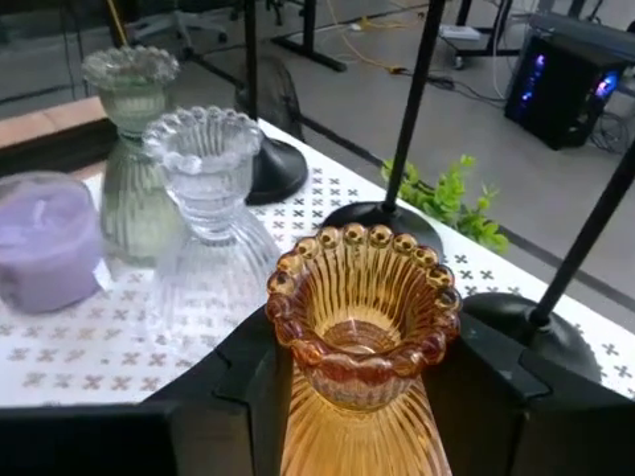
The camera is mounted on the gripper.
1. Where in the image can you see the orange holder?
(361, 329)
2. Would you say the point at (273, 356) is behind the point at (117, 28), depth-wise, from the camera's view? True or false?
False
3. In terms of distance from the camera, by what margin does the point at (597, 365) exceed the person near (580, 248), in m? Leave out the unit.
No person visible
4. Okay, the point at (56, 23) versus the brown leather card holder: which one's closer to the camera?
Can't see any brown leather card holder
